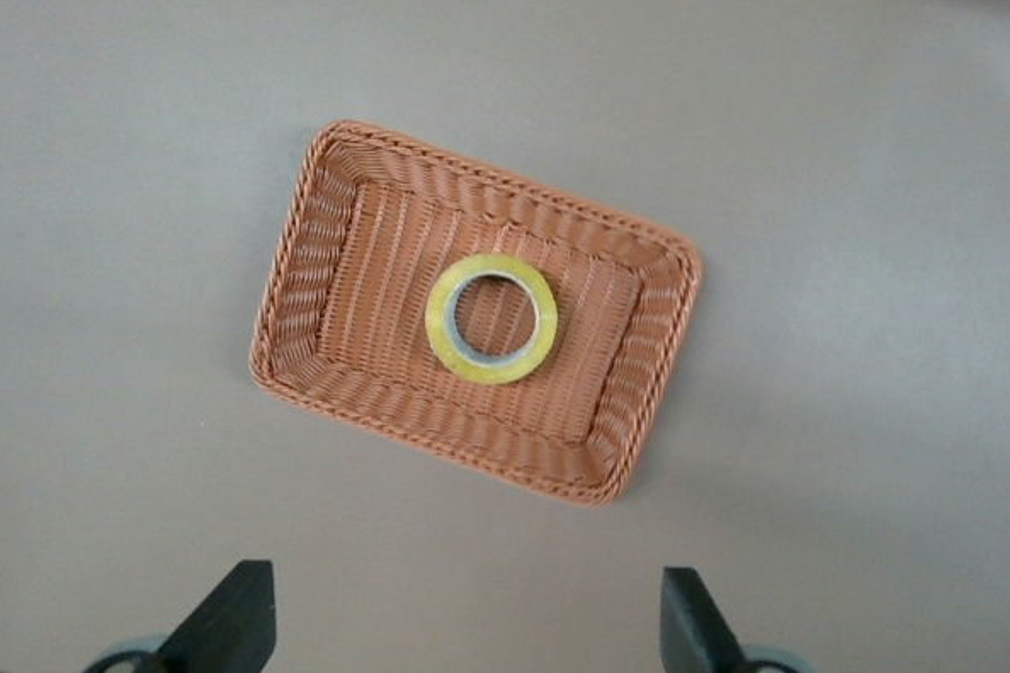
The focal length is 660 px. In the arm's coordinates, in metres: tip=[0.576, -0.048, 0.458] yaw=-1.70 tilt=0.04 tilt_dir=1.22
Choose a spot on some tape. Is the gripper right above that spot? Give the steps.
Tape: at (480, 367)
Going straight down, the gripper lands at: (519, 381)
Error right in the picture ≈ -0.032 m
Error up in the picture ≈ 0.018 m
Picture right, in the arm's axes = (cos(yaw), sin(yaw)) = (cos(-1.70), sin(-1.70)) = (-0.129, -0.992)
Picture up, in the arm's axes = (-sin(yaw), cos(yaw)) = (0.992, -0.129)
Move = error right * picture right + error up * picture up = -0.032 * (-0.129, -0.992) + 0.018 * (0.992, -0.129) = (0.022, 0.029) m
Target = tip + move = (0.576, -0.048) + (0.022, 0.029) = (0.598, -0.019) m
Length of the move = sqrt(0.022^2 + 0.029^2) = 0.036 m
Lined up (within 0.02 m)? 0.036 >= 0.02, so no
